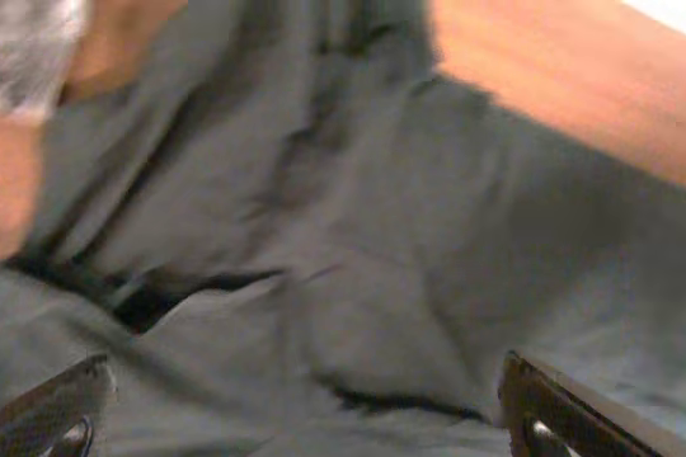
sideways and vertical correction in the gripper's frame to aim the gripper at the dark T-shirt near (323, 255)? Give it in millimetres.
9 millimeters right / 77 millimeters down
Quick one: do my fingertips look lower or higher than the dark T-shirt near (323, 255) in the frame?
lower
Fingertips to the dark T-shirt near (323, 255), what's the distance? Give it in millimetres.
206 millimeters
